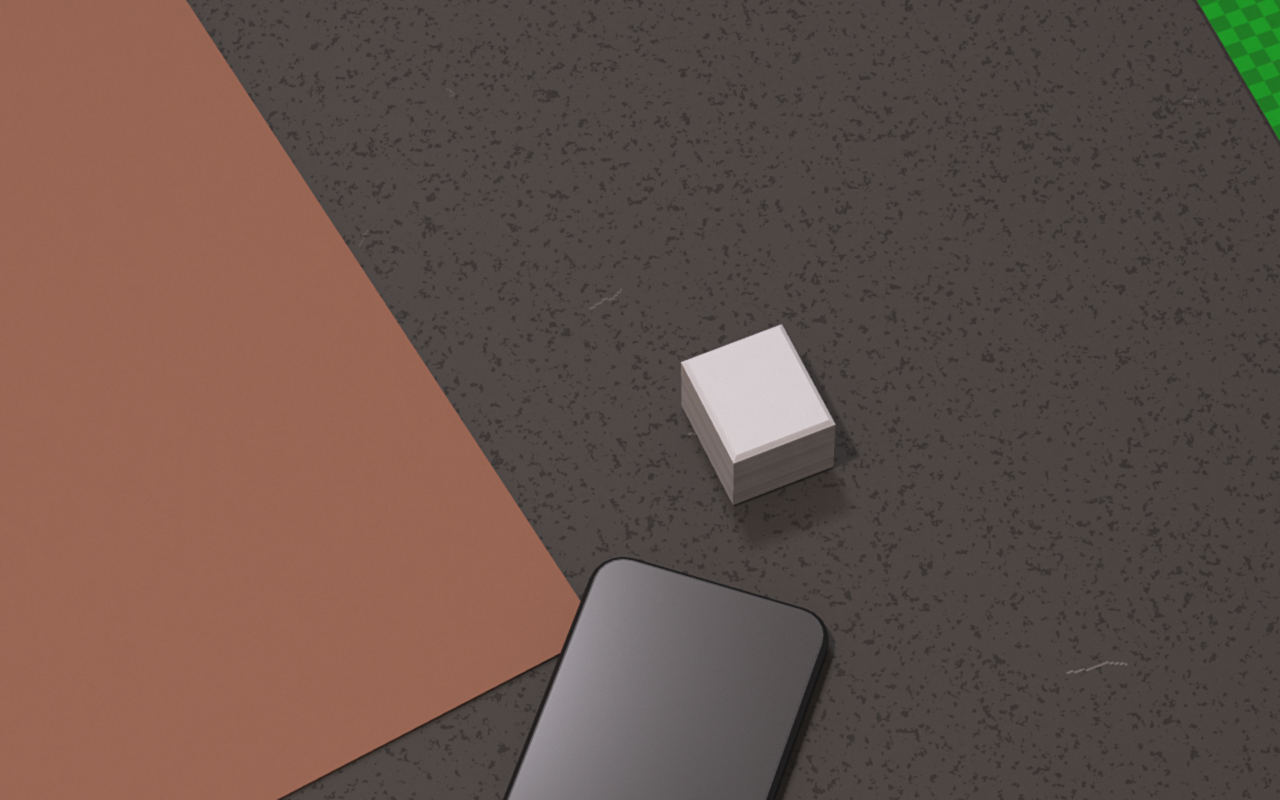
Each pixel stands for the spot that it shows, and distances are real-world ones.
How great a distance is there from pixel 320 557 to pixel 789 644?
136 mm

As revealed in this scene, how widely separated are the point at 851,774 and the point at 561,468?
0.416ft

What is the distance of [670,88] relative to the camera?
53.33 inches

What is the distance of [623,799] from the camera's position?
48.15 inches

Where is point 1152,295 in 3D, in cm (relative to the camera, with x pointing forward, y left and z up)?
(131.5, -15.0, 3.1)

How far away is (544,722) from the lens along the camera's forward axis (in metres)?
1.235

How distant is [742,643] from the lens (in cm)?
124.7

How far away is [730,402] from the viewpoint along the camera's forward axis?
1267 mm

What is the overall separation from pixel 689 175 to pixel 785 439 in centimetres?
11.3

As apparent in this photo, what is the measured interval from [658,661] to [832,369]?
112 mm

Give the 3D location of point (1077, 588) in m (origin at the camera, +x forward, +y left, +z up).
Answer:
(1.265, -0.123, -0.053)

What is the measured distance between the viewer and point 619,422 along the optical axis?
4.246ft

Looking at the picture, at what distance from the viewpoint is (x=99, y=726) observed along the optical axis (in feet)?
4.080

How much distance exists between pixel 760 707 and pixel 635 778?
4.1 centimetres

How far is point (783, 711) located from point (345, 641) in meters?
0.125

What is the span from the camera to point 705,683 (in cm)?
124.1

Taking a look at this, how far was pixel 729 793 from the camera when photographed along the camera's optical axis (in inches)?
48.18

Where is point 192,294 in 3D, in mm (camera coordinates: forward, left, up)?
(1316, 131, 31)
